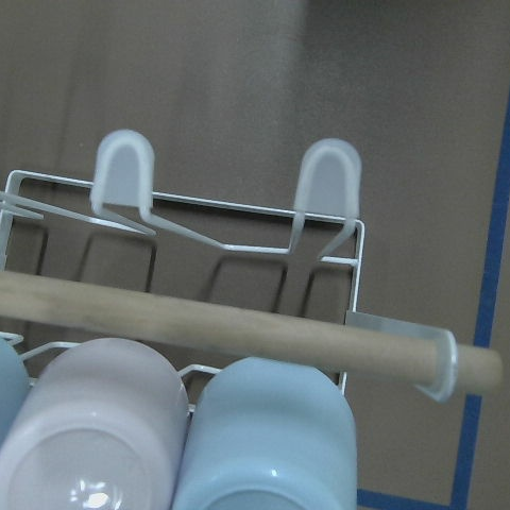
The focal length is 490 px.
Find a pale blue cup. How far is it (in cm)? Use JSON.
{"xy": [271, 445], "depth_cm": 15.6}
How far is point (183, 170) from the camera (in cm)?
32.4
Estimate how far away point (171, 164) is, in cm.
32.4
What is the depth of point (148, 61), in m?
0.332
